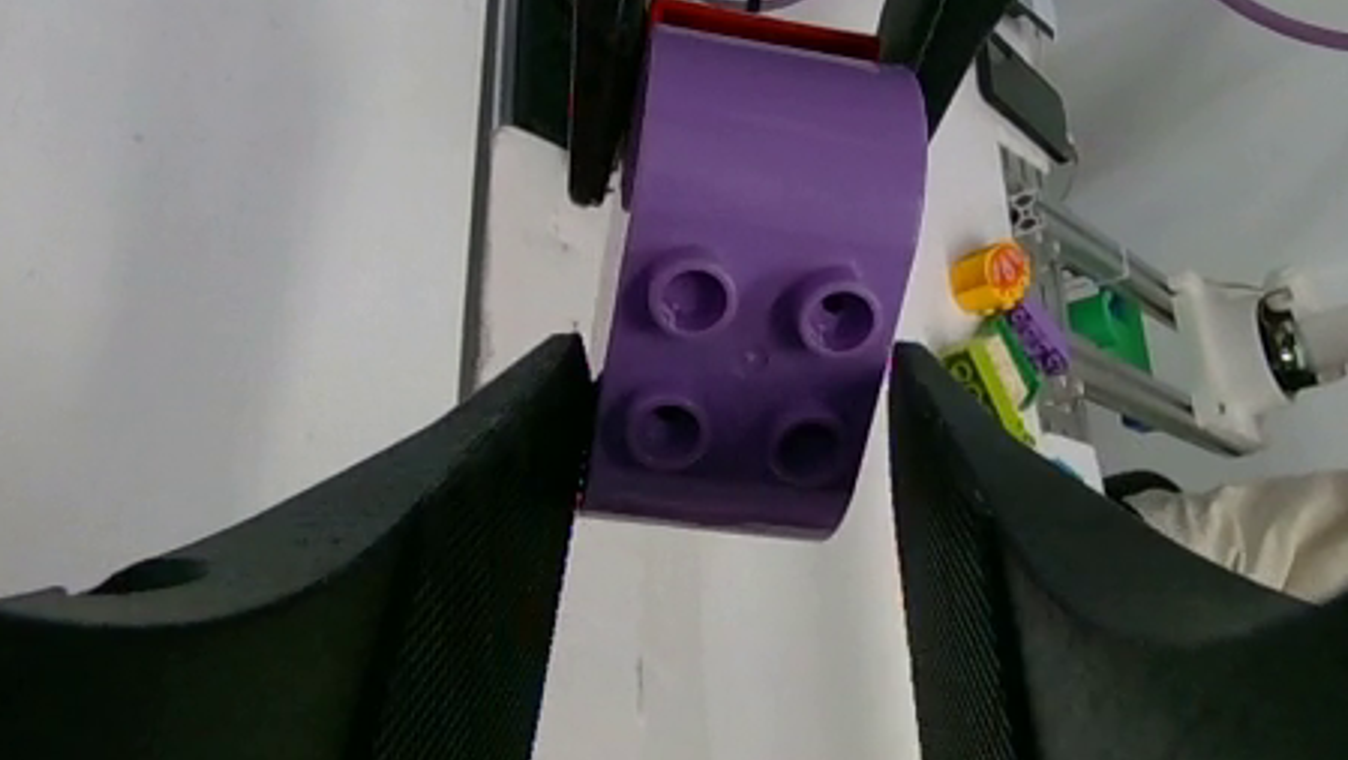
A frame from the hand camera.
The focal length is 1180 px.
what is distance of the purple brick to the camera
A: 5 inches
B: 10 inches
A
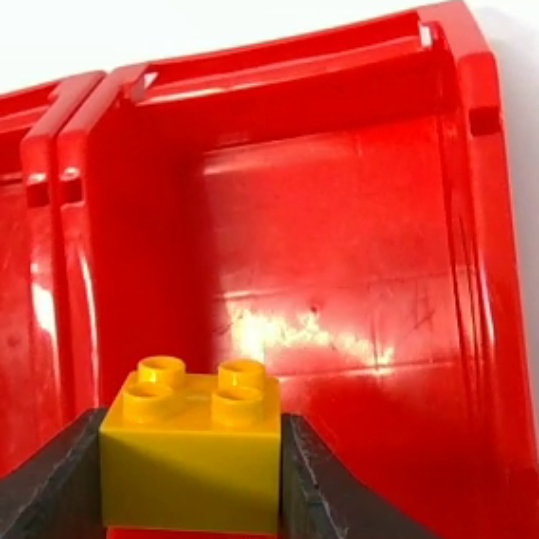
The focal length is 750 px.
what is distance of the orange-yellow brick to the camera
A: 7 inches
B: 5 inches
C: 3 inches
B
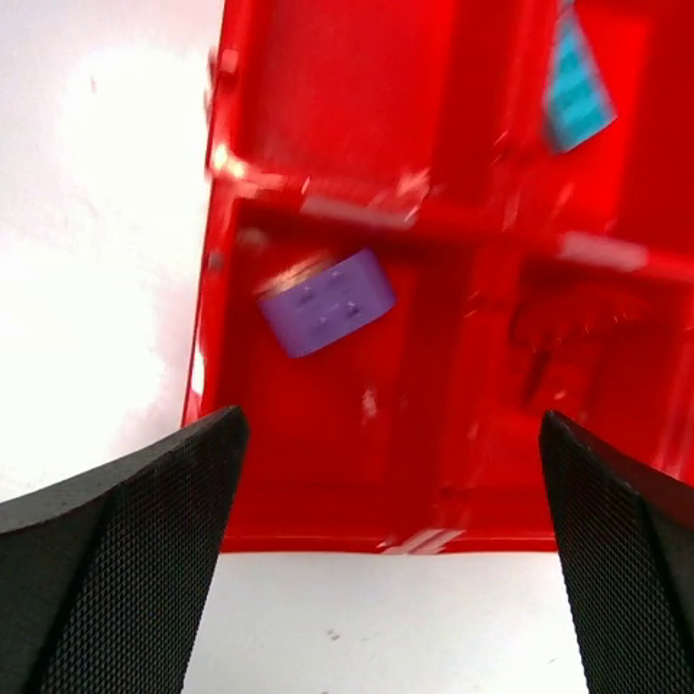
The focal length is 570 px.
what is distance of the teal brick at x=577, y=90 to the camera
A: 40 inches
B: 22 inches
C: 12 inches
C
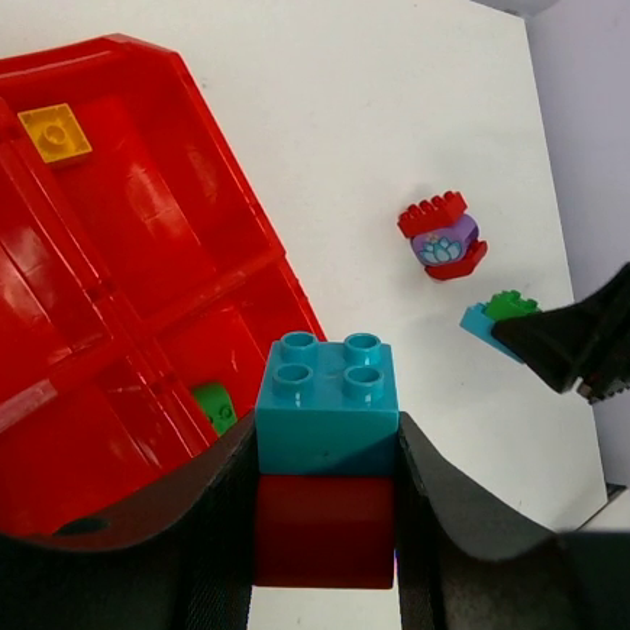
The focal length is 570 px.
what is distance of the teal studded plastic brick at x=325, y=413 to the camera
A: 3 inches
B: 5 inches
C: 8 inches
B
